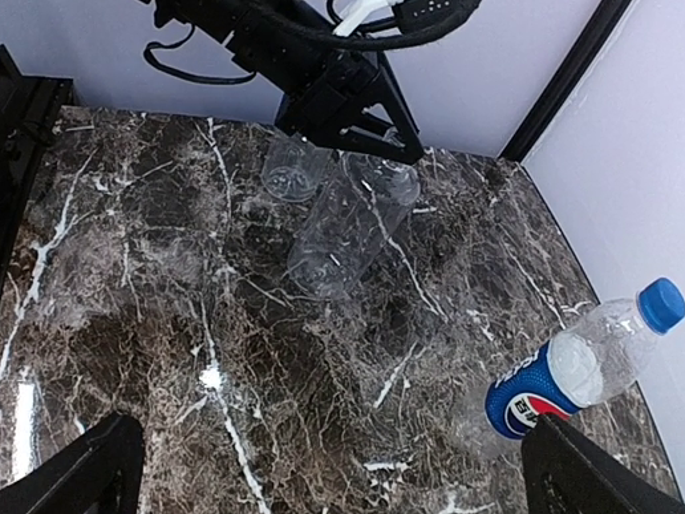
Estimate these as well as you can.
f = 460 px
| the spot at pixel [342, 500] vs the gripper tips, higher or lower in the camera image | lower |
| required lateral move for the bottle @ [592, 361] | right |
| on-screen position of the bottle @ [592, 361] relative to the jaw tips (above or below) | above |
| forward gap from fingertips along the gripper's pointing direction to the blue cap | 11 centimeters |
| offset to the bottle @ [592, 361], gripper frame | right 16 centimeters, down 10 centimeters, forward 12 centimeters |
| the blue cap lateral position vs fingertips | right 19 centimeters |
